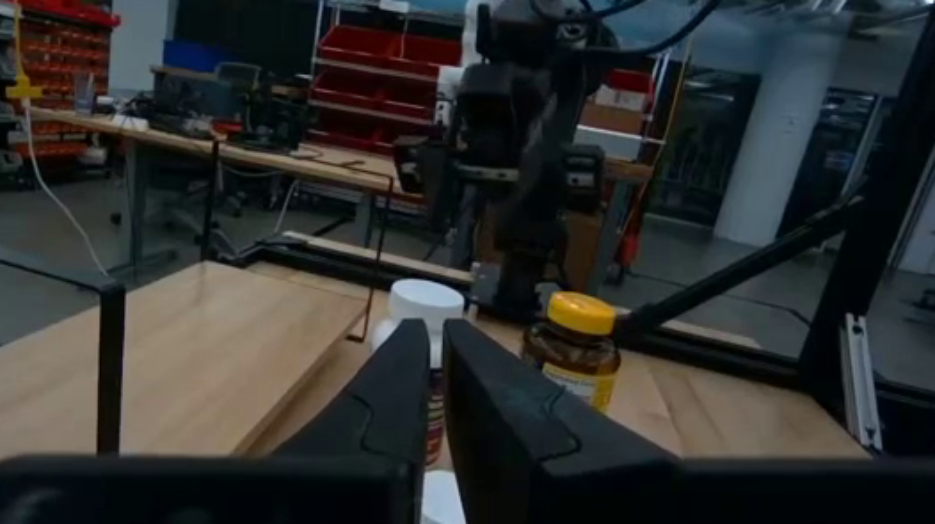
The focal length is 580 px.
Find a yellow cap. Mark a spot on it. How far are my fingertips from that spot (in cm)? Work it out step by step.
Where the fingertips would meet: at (443, 351), depth ≈ 11.0 cm
Yellow cap: at (582, 313), depth ≈ 40.6 cm
Forward = object depth − fingertip depth = 40.6 − 11.0 = 29.6 cm
Right of the fingertips ≈ 12.6 cm
Down from the fingertips ≈ 2.5 cm
Distance = √(forward² + right² + down²) = √(29.6² + 12.6² + 2.5²) = 32.3 cm
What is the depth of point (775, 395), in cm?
67.6
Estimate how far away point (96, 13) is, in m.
4.133
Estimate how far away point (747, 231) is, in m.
4.500
